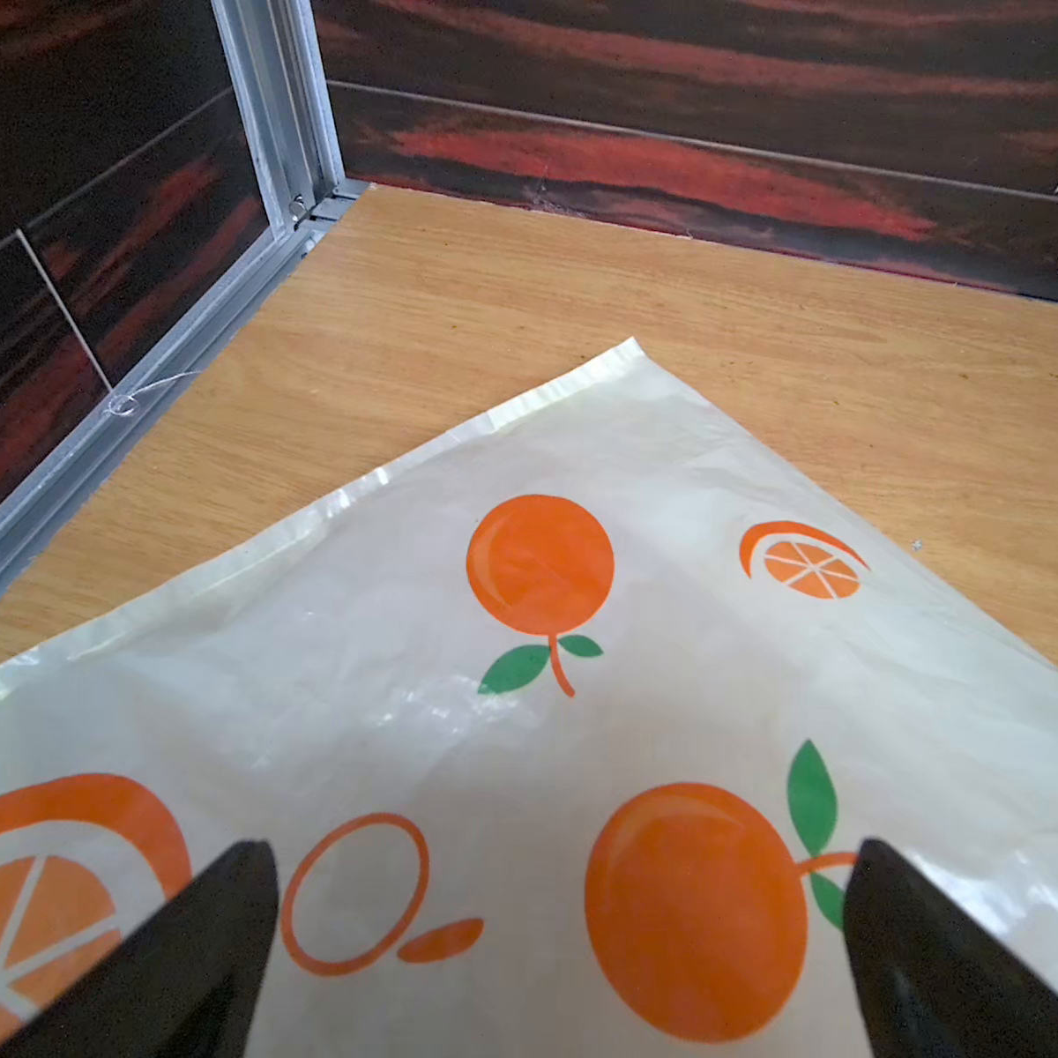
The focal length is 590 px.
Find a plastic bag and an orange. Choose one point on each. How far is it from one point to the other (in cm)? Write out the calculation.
Plastic bag: pixel (565, 692), depth: about 15.9 cm
Orange: pixel (695, 890), depth: about 13.1 cm
Gap in the image plane: about 4.4 cm
Depth gap = 15.9 - 13.1 = 2.8 cm
Straight-line distance = sqrt(gap in the image plane^2 + depth gap^2) = sqrt(4.4^2 + 2.8^2) = 5.2 cm
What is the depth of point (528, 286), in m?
0.323
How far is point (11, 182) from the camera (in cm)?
25.1
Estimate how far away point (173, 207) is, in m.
0.335
